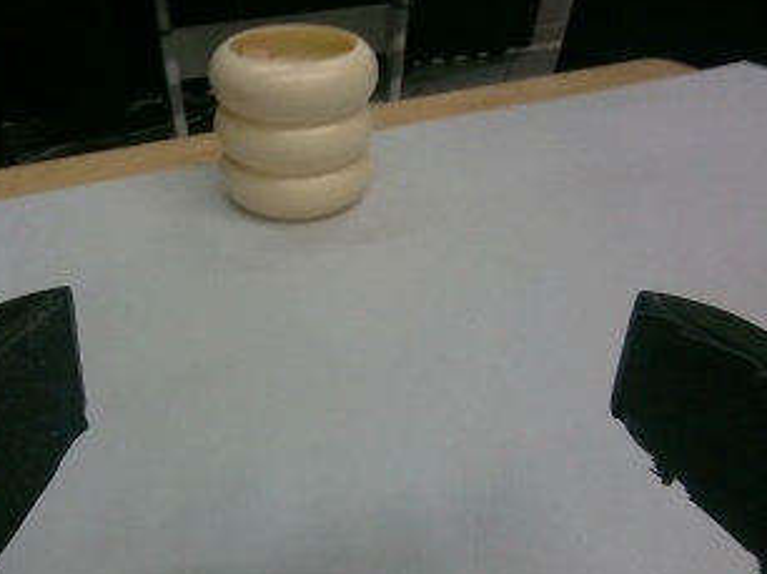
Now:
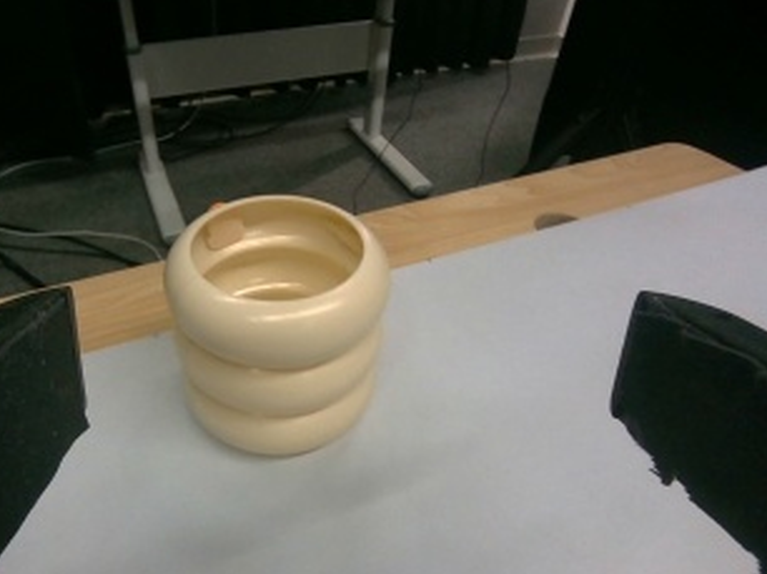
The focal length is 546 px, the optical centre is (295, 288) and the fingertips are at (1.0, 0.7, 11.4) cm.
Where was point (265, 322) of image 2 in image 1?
[282, 82]
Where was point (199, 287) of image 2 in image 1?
[234, 61]
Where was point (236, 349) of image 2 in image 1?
[260, 102]
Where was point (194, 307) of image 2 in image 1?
[230, 77]
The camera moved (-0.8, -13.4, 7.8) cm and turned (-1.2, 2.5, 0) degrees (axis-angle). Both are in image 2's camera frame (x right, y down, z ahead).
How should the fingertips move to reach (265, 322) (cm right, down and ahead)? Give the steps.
In image 1: (282, 82)
Lens distortion: small
With the camera's turn undone = (282, 82) rotated by (1.2, -2.5, 0) degrees = (258, 68)
Shift in y = 68 - 322 = -254 px
Pixels from centre = 68 - 288 = -220 px
Depth = (focal length × move down - pixels from centre × move ahead) / shift = (546 × (-13.4) - (-220) × 7.8) / (-254) = (-7316.4 - (-1716)) / (-254) = -5600.4 / (-254) = 22.0 cm
Right of the camera = (x - centre x) × depth / focal length = (265 - 295) × 22.0 / 546 = -1.2 cm
Down from the camera = (y - centre y) × depth / focal length = (322 - 288) × 22.0 / 546 = 1.4 cm
From the fingertips = (right, down, depth) - fingertips = (-1.2, 1.4, 22.0) - (1.0, 0.7, 11.4) = (-2.2, 0.7, 10.6) cm
Between the fingers? no
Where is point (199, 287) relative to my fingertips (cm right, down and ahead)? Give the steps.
In image 1: (234, 61)
Lens distortion: small
With the camera's turn undone = (234, 61) rotated by (1.2, -2.5, 0) degrees = (209, 46)
Shift in y = 46 - 287 = -241 px
Pixels from centre = 46 - 288 = -242 px
Depth = (focal length × move down - pixels from centre × move ahead) / shift = (546 × (-13.4) - (-242) × 7.8) / (-241) = (-7316.4 - (-1887.6)) / (-241) = -5428.8 / (-241) = 22.5 cm
Right of the camera = (x - centre x) × depth / focal length = (199 - 295) × 22.5 / 546 = -4.0 cm
Down from the camera = (y - centre y) × depth / focal length = (287 - 288) × 22.5 / 546 = 0.0 cm
From the fingertips = (right, down, depth) - fingertips = (-4.0, 0.0, 22.5) - (1.0, 0.7, 11.4) = (-5.0, -0.7, 11.1) cm
Between the fingers? no
